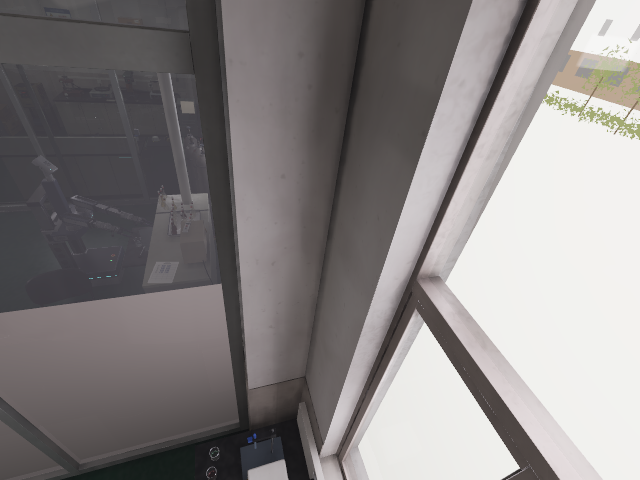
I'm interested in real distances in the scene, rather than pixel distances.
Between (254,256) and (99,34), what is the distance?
0.81m

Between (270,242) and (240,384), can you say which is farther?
(240,384)

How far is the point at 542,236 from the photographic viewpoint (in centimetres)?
626.4

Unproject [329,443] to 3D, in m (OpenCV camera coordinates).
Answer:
(0.053, 1.129, 1.694)

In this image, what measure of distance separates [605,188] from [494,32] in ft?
36.97

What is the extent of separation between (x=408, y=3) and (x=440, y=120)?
0.26 meters

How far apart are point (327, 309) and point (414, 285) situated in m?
0.57

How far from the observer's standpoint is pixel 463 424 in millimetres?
3208

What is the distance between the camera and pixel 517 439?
0.60 meters

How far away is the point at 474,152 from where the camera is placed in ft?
2.10

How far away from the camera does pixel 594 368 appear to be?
392.8 centimetres

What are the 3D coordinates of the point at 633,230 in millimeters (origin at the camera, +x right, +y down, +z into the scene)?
(7080, -215, 6896)

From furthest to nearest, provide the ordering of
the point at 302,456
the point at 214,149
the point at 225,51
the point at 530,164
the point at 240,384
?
the point at 530,164, the point at 240,384, the point at 302,456, the point at 214,149, the point at 225,51

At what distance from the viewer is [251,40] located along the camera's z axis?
759 millimetres

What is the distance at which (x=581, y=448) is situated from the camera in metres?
3.15

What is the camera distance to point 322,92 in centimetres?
88.8

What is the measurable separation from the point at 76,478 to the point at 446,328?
10.451ft

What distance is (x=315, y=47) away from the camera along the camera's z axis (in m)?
0.81

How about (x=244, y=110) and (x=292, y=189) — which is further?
(x=292, y=189)

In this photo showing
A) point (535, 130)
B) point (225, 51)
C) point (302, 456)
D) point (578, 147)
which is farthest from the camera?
point (535, 130)

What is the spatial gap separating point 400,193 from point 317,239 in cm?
57.4

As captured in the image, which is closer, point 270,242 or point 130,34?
point 130,34

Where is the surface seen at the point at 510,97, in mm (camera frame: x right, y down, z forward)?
(361, -270, 579)
